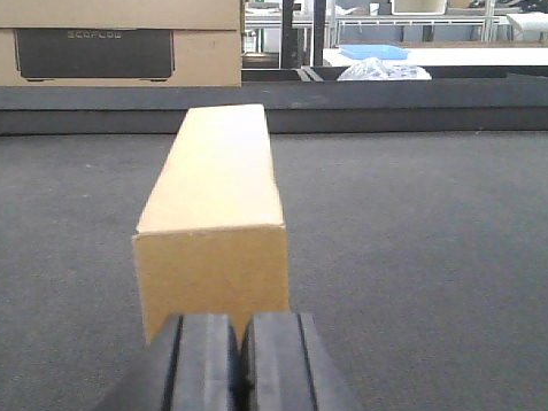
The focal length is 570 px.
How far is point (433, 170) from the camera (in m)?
0.75
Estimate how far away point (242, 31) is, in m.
0.92
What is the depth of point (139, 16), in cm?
89.2
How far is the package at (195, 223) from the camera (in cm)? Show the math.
Real span: about 5.3 cm
Opposite edges: (136, 227), (282, 219)
Span in pixels = sqrt((282 - 136)^2 + (227 - 219)^2) = 146 px
Distance from the camera = focal length * real span / span in pixels = 570 * 5.3 / 146 = 20.7 cm
